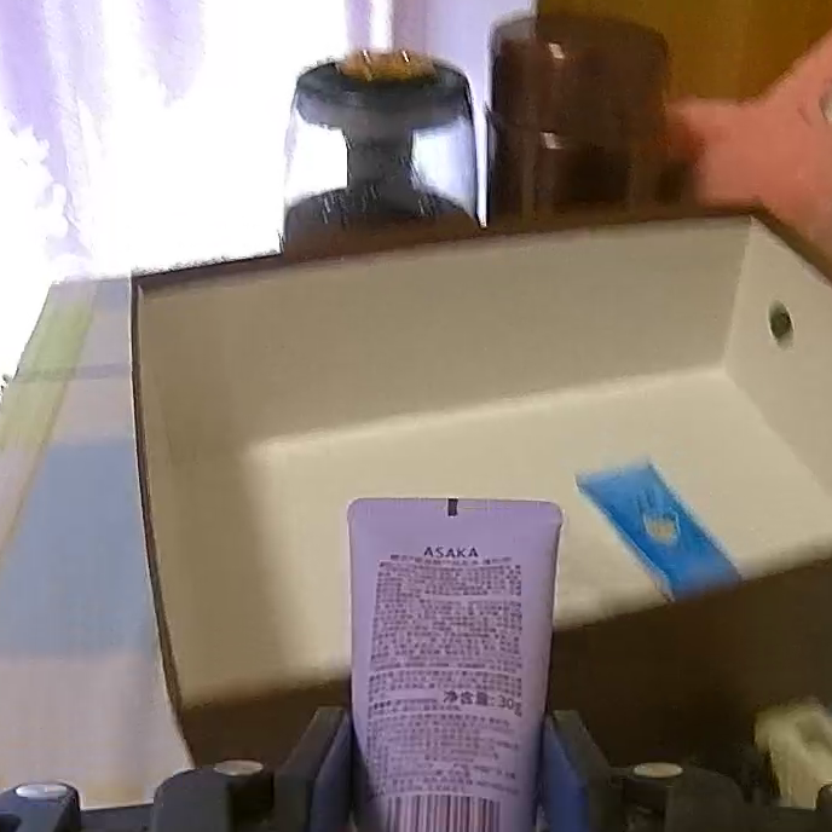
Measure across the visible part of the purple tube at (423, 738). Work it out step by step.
Physical size ~ 2.8 cm
Edges: (357, 738), (538, 738)
Size in the image = 538 - 357 = 181 px
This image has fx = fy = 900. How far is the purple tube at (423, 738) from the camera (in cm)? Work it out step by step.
Distance from the camera = focal length * physical size / size in the image = 900 * 2.8 / 181 = 13.9 cm
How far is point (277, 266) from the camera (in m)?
0.41
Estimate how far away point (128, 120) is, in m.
1.33
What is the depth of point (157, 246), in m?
1.49
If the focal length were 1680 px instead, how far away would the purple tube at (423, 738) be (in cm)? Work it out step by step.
Distance from the camera = focal length * physical size / size in the image = 1680 * 2.8 / 181 = 26.0 cm
